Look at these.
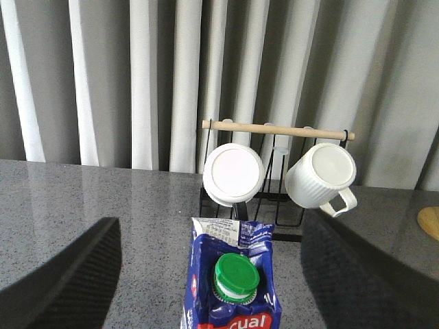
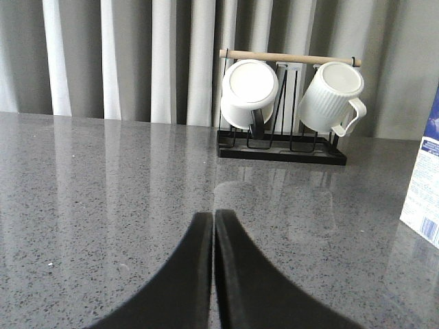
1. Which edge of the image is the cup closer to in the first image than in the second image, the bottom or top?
bottom
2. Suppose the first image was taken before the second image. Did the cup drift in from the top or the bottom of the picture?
the bottom
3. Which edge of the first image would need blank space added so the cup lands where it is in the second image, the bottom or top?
bottom
